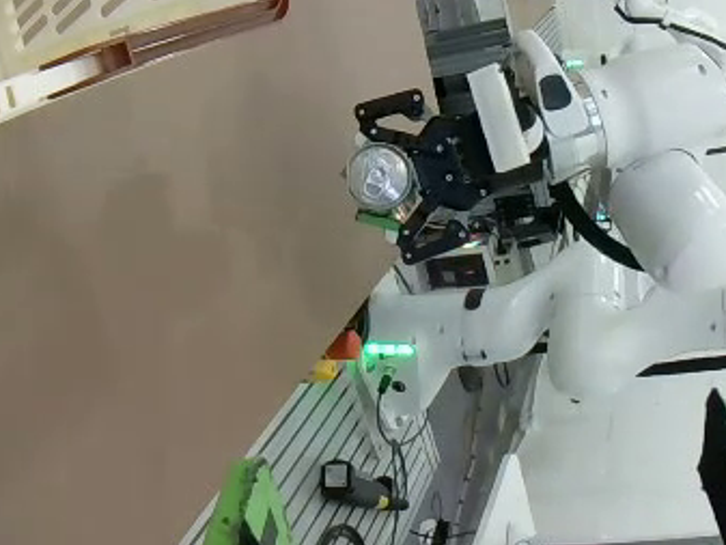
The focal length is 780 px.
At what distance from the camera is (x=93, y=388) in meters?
0.505

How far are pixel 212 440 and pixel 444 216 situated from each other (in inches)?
10.40

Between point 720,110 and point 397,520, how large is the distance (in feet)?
2.868

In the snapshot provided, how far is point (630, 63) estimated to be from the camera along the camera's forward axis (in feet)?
2.004

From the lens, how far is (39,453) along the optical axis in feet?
1.487

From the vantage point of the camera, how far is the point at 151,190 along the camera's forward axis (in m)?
0.579

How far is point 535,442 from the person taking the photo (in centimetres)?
482.3

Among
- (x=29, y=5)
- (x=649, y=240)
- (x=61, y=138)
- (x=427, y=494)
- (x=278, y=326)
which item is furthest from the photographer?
(x=427, y=494)

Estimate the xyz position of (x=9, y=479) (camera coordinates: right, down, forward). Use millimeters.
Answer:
(-214, 124, 428)

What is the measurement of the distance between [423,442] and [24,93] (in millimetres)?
1216

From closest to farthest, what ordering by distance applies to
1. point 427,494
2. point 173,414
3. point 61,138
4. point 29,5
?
point 29,5 < point 61,138 < point 173,414 < point 427,494

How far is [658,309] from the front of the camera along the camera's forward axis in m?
0.970

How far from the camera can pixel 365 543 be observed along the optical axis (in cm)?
112.1

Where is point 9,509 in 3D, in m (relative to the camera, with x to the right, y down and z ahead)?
(-0.214, 0.141, 0.423)

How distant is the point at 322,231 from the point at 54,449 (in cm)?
42.0

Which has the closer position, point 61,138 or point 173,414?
point 61,138

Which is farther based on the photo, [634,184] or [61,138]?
[634,184]

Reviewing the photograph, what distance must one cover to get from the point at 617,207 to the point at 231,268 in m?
0.339

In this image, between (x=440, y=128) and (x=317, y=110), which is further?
(x=317, y=110)

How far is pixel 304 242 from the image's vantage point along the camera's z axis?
2.592ft

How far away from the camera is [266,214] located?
72.8 cm

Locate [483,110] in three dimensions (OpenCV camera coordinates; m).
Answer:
(0.085, -0.115, 0.543)

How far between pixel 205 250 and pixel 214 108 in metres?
0.125
